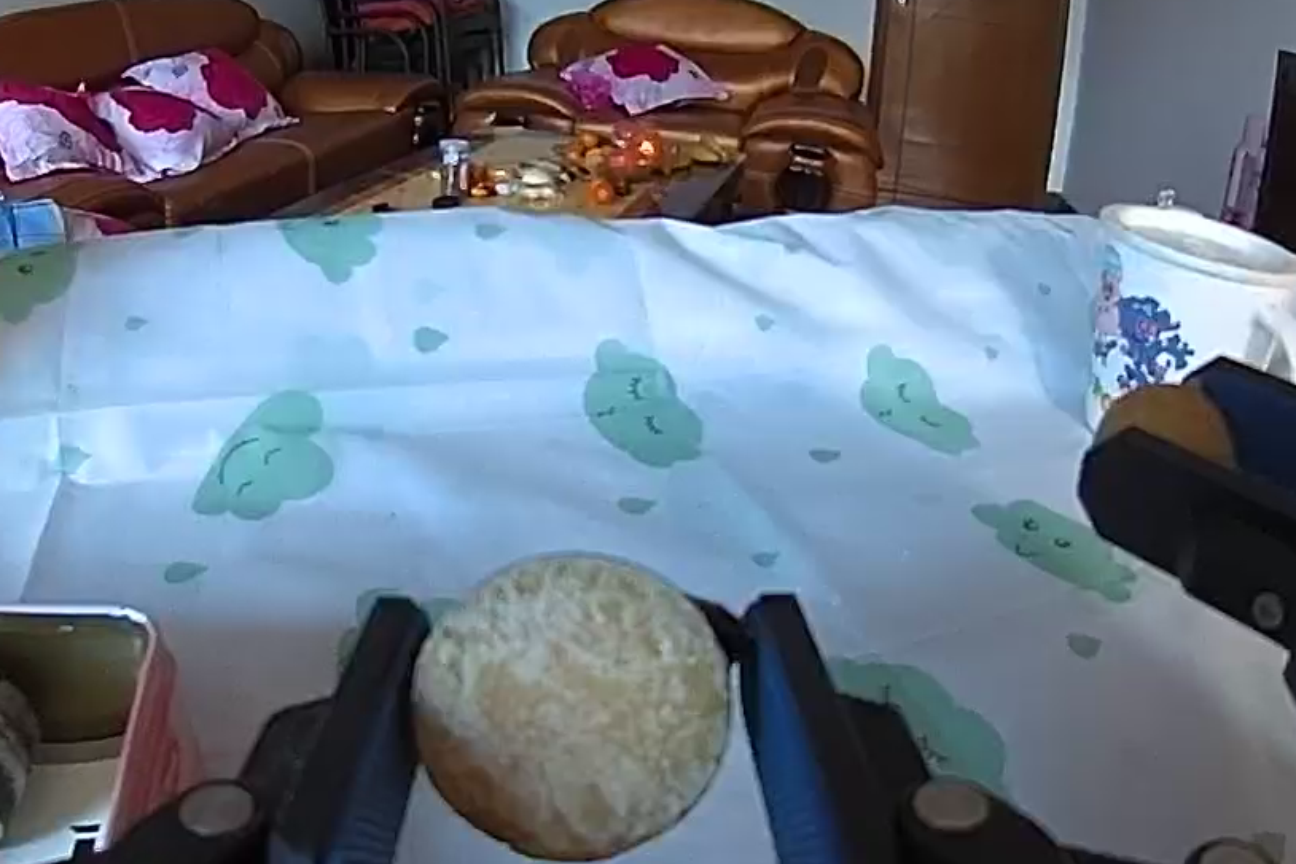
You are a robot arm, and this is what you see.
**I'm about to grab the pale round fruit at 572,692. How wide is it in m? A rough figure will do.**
0.03 m

